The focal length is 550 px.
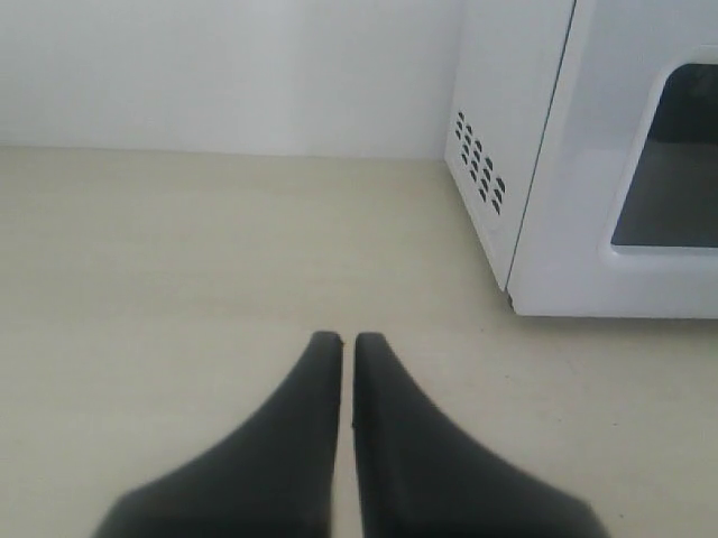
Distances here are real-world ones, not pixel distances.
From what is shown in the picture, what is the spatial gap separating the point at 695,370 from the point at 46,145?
2.227ft

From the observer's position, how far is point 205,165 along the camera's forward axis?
0.636 meters

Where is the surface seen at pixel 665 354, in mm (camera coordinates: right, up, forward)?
(220, -79, 398)

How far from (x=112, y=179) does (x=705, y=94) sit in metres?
0.539

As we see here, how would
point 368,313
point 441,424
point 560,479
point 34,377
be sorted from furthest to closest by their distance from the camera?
point 368,313 > point 34,377 > point 560,479 > point 441,424

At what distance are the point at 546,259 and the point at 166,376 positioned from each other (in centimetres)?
26.6

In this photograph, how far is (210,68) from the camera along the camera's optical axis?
0.600 m

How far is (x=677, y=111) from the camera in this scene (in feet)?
1.082

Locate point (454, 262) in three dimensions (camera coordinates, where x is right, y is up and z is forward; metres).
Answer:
(0.087, -0.017, 0.488)

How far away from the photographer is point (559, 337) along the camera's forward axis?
40.8 centimetres

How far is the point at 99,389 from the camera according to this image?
351mm

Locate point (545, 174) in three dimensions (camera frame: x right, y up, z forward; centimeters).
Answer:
(12.1, 4.5, 35.5)

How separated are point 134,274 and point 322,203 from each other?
0.653 ft

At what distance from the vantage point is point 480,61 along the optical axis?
0.509 m

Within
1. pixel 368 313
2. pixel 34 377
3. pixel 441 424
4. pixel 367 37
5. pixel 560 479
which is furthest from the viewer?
pixel 367 37

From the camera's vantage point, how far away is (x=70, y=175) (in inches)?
23.64

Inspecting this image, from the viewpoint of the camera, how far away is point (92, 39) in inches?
22.84

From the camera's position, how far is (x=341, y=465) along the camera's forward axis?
31.2cm

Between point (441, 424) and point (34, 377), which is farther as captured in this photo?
point (34, 377)

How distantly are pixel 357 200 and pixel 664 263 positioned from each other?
294mm

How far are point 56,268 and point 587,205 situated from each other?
41.1 cm

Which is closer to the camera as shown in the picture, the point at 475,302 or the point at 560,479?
the point at 560,479

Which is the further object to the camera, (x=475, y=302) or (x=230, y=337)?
(x=475, y=302)
